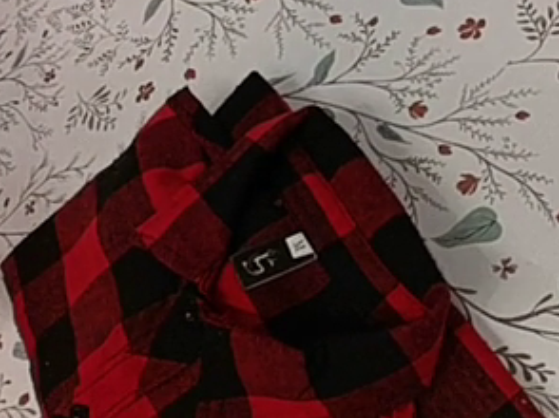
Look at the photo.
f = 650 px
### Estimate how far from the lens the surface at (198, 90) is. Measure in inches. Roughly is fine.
17 inches

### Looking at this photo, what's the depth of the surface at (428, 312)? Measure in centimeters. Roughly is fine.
25 centimeters

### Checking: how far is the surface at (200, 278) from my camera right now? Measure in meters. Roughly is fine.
0.30 meters

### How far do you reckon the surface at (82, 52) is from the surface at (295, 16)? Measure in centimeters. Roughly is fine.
21 centimeters

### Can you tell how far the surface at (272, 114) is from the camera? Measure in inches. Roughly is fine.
14 inches

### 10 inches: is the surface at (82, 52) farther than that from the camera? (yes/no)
Yes

